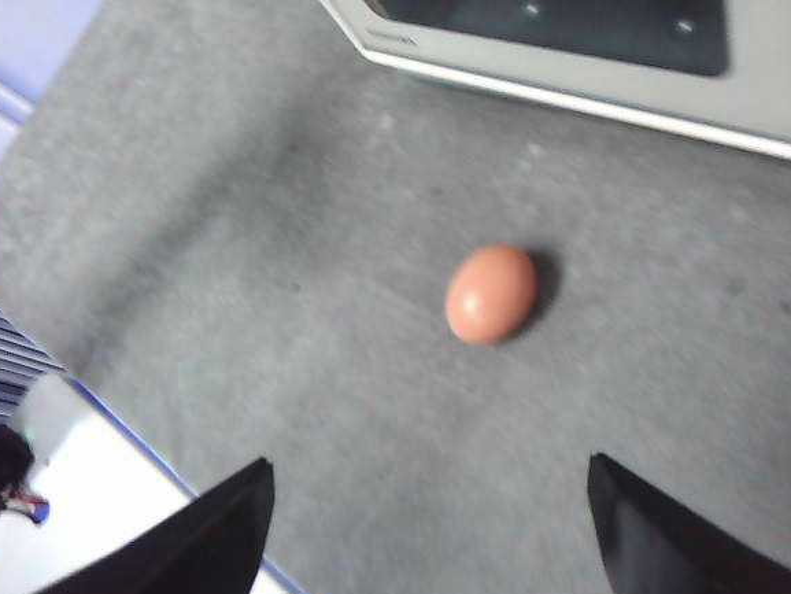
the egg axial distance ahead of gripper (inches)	8
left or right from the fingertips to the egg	right
